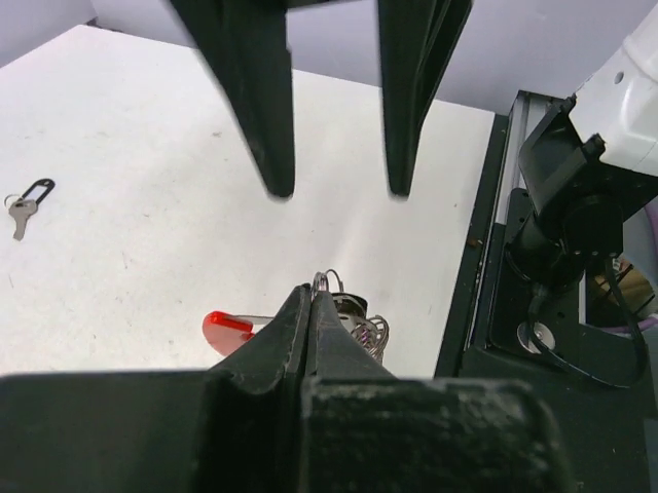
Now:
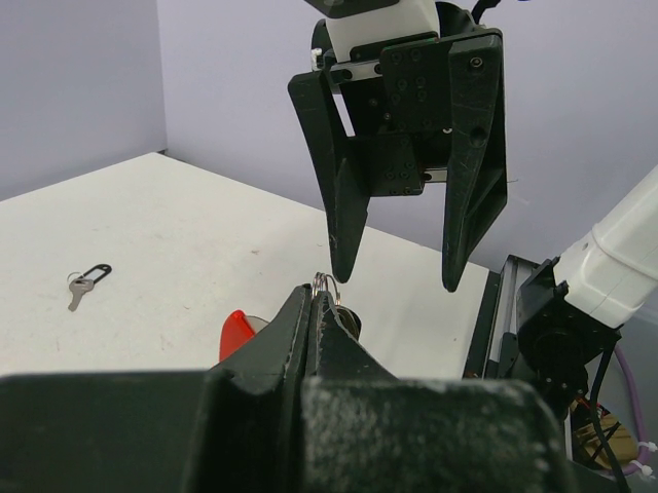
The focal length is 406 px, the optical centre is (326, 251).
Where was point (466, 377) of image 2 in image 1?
[468, 249]
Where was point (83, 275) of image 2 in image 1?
[23, 196]
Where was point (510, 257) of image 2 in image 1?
[520, 93]
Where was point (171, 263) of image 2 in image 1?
[121, 164]
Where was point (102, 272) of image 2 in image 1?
[44, 189]
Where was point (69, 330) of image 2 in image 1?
[19, 262]
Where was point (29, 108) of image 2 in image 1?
out of view
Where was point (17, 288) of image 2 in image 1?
out of view
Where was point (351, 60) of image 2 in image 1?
out of view
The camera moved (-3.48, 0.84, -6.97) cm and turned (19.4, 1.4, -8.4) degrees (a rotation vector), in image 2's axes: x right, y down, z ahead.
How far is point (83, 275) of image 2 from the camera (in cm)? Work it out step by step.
Same point in image 1: (23, 196)
Lens distortion: small
With the camera's turn undone = (23, 196) rotated by (-19.4, -1.4, 8.4) degrees = (11, 289)
Shift in x = 11 − 83 = -72 px
Pixels from centre = 11 − 326 = -315 px
Depth = (focal length × move right − pixels from centre × move ahead) ÷ shift = (406 × (-3.48) − (-315) × (-6.97)) ÷ (-72) = (-1412.88 − 2195.55) ÷ (-72) = -3608.43 ÷ (-72) = 50.1 cm
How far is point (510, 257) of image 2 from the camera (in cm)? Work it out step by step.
Same point in image 1: (520, 93)
Lens distortion: small
With the camera's turn undone = (520, 93) rotated by (-19.4, -1.4, 8.4) degrees = (507, 265)
Shift in y = 265 − 257 = 8 px, too small to triangulate
Depth ≈ 67.0 cm
